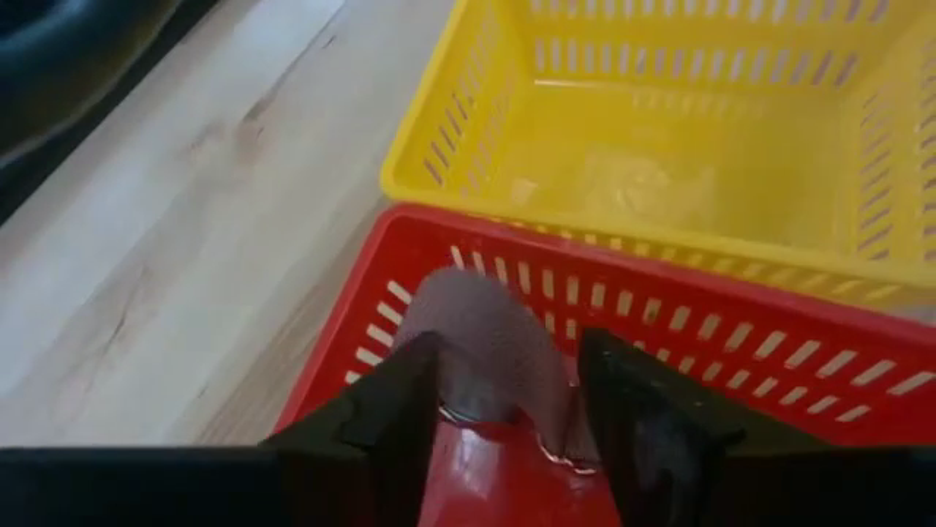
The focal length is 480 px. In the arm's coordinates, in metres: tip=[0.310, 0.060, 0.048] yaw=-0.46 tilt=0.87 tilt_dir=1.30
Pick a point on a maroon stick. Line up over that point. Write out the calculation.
Maroon stick: pixel (490, 352)
Where the gripper would land: (517, 356)
Gap right in the image ≈ -0.006 m
Gap up in the image ≈ 0.001 m
Image right, in the arm's axes = (cos(yaw), sin(yaw)) = (cos(-0.46), sin(-0.46)) = (0.896, -0.444)
Image up, in the arm's axes = (-sin(yaw), cos(yaw)) = (0.444, 0.896)
Move = gap right × image right + gap up × image up = -0.006 × (0.896, -0.444) + 0.001 × (0.444, 0.896) = (-0.005, 0.004) m
Target = tip + move = (0.310, 0.060) + (-0.005, 0.004) = (0.305, 0.064) m
Length of the move = √((-0.005)² + 0.004²) = 0.006 m
Already lined up (within 0.02 m)? 0.006 < 0.02, so yes
